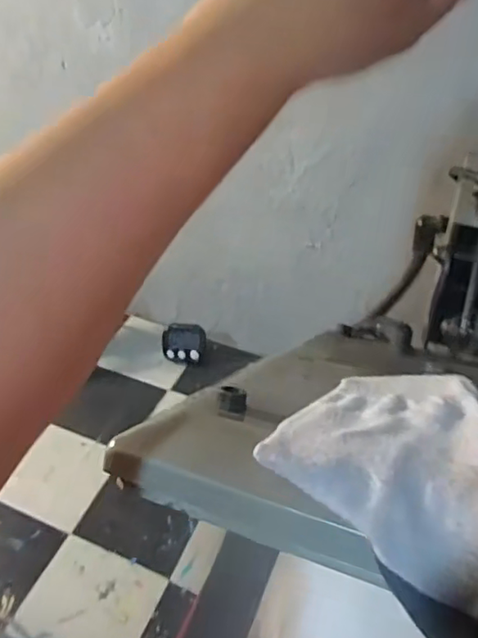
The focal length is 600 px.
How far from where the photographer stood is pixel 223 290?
1.031 meters

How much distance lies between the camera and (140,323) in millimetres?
1007

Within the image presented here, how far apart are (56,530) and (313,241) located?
0.522 meters

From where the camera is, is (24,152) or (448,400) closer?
(24,152)

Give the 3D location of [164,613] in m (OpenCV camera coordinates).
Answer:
(-0.083, 0.324, 0.651)

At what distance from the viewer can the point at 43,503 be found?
75.3 cm

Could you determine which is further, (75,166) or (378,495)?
(378,495)

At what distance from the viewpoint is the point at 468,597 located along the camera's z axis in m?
0.228

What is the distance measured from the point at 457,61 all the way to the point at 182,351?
53.6cm

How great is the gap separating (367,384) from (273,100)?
0.635 ft

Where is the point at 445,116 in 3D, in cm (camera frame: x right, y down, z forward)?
(23.1, -22.7, 68.2)

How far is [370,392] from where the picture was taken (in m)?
0.350

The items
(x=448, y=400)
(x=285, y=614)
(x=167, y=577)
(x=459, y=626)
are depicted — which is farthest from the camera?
(x=167, y=577)

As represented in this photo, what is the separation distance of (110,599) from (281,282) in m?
0.517

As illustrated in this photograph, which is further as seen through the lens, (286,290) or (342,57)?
(286,290)

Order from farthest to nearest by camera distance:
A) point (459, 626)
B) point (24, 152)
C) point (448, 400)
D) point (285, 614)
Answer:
point (285, 614)
point (448, 400)
point (459, 626)
point (24, 152)

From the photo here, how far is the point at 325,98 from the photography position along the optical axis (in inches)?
29.34

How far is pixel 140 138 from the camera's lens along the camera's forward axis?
0.658 ft

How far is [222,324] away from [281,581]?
0.608 m

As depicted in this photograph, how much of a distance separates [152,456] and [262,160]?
63.8cm

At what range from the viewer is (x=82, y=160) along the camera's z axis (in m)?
0.194

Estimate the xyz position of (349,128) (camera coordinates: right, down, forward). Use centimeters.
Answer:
(13.7, -23.6, 74.8)

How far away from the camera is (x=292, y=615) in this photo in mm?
491
